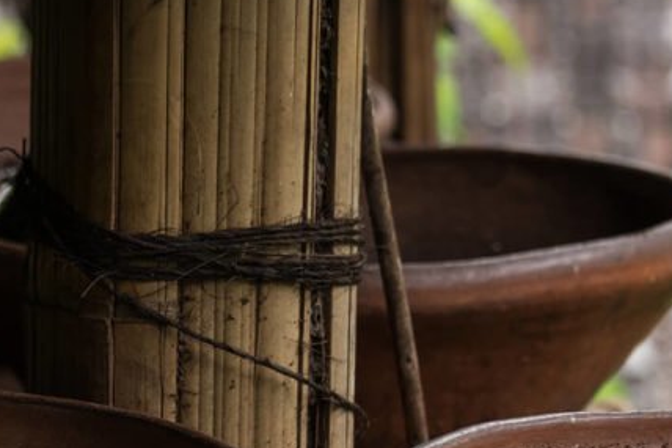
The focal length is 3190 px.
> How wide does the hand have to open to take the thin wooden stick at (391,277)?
0.7 cm
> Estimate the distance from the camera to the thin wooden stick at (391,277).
110.1 cm
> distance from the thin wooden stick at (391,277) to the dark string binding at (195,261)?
8.2 cm
